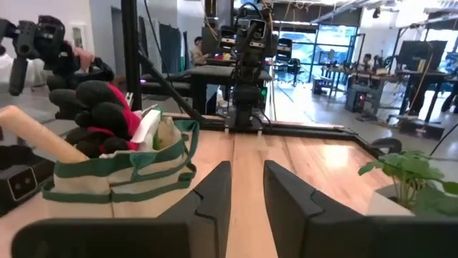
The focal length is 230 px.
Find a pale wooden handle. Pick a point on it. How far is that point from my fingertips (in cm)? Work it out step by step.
Where the fingertips would meet: at (249, 170), depth ≈ 10.9 cm
Pale wooden handle: at (18, 122), depth ≈ 18.0 cm
Ahead = object depth − fingertip depth = 18.0 − 10.9 = 7.1 cm
Right of the fingertips ≈ -17.3 cm
Down from the fingertips ≈ -2.4 cm
Total distance = √(ahead² + right² + down²) = √(7.1² + (-17.3)² + (-2.4)²) = 18.9 cm
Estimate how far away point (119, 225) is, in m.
0.035
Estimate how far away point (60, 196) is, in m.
0.233
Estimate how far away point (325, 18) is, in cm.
500.0
